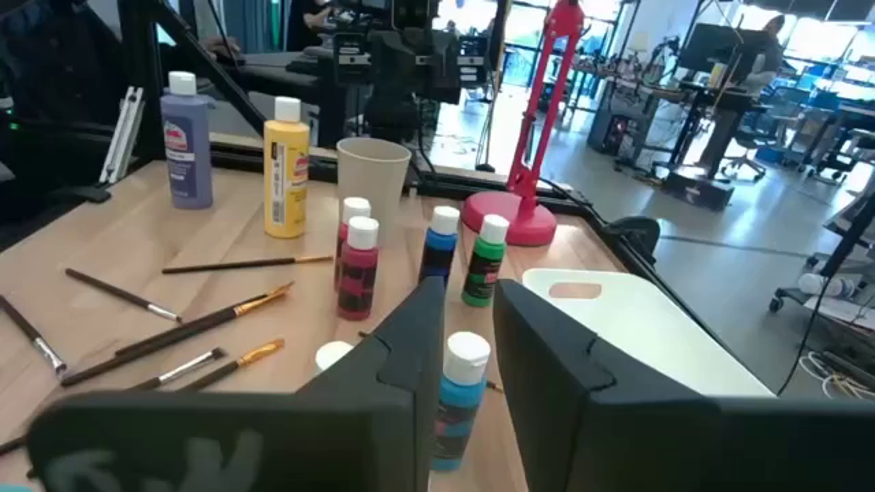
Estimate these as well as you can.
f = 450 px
If the photo were read like a map with north at the top, which of the blue bottle near (466, 356) or the red paint bottle near (360, 254) would be further north?
A: the blue bottle
B: the red paint bottle
B
If you crop this photo from the top edge downward, is the yellow bottle near (287, 131) the last of the two to be cut away, compared with the blue bottle near (466, 356)?
A: yes
B: no
B
If the yellow bottle near (287, 131) swapped spots with whatever lies at the centre of the frame, would the yellow bottle near (287, 131) head right or left?
A: right
B: left
A
A crop window is centered on the yellow bottle near (287, 131). To re-center it on the blue bottle near (466, 356), which way should it slide, right or left?
A: left
B: right
B
